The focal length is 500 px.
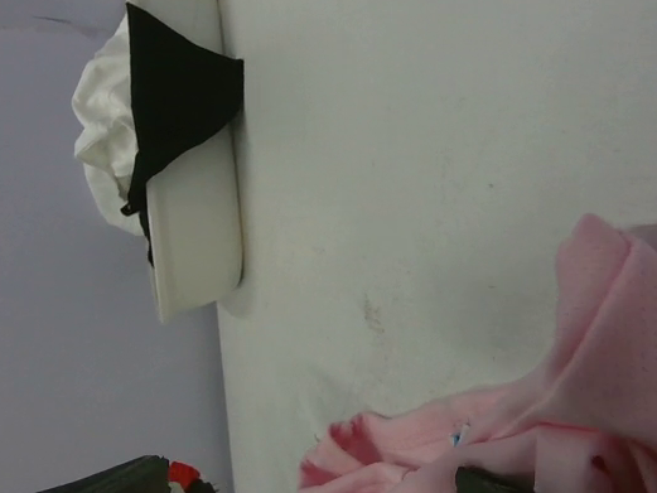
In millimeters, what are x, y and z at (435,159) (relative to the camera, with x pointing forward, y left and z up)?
(147, -31, 26)

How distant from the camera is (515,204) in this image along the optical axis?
0.121 m

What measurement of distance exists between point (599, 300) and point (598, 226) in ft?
0.049

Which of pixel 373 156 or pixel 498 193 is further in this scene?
pixel 373 156

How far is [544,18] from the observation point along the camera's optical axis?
0.100 meters

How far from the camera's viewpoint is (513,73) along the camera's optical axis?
11.1cm

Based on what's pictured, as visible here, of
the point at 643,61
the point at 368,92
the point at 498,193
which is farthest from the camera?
the point at 368,92

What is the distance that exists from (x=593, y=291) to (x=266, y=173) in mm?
258

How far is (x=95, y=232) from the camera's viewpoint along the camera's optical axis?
2.063 feet

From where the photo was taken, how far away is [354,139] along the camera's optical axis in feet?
0.640

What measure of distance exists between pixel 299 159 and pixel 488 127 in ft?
0.495

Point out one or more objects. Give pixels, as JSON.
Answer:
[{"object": "white tub", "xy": [197, 230]}, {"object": "bunched pink collar", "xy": [481, 438]}]

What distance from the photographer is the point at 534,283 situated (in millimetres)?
121

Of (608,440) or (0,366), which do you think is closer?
(608,440)

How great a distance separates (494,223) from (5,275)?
2.144 ft

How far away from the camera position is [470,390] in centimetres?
15.8

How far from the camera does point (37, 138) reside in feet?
1.979

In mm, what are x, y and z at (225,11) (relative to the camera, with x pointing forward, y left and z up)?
(338, 72, 164)
